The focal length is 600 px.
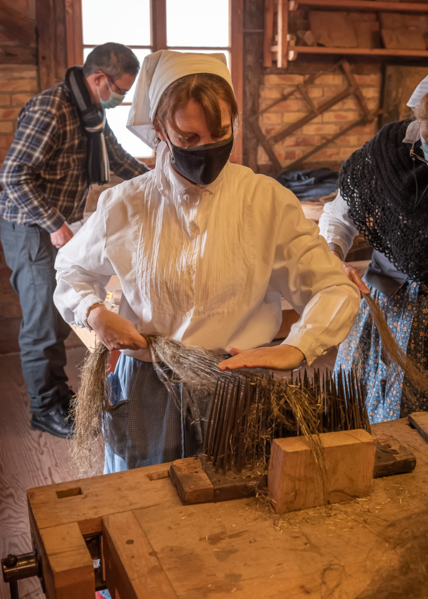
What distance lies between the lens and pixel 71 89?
3234 millimetres

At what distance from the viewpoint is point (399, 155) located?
6.29 ft

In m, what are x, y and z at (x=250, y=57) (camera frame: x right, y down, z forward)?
(0.32, -2.07, 5.13)

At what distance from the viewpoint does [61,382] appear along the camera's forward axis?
355 cm

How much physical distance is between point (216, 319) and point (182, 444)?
12.3 inches

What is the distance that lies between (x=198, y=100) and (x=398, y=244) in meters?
0.86

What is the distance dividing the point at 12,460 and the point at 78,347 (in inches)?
67.7

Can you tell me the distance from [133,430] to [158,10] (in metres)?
4.19

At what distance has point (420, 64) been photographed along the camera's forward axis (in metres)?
5.64

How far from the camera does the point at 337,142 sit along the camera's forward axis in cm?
559

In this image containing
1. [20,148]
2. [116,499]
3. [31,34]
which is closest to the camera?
[116,499]

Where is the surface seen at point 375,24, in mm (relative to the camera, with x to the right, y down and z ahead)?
(1463, -2493, 5422)

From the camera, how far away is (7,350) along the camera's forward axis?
15.0 feet

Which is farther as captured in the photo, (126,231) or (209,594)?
(126,231)

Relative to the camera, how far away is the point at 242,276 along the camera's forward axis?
145 cm

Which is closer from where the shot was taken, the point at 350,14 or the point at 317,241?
the point at 317,241

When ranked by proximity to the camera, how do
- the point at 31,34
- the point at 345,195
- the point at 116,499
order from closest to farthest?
the point at 116,499, the point at 345,195, the point at 31,34

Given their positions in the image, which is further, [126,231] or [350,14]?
[350,14]

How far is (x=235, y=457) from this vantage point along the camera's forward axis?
1207mm

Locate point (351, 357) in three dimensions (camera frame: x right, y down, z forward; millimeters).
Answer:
(481, 204, 2102)

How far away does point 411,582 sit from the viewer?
37.2 inches

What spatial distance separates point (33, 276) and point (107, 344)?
2.04 meters

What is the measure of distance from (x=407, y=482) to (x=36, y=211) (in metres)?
2.49
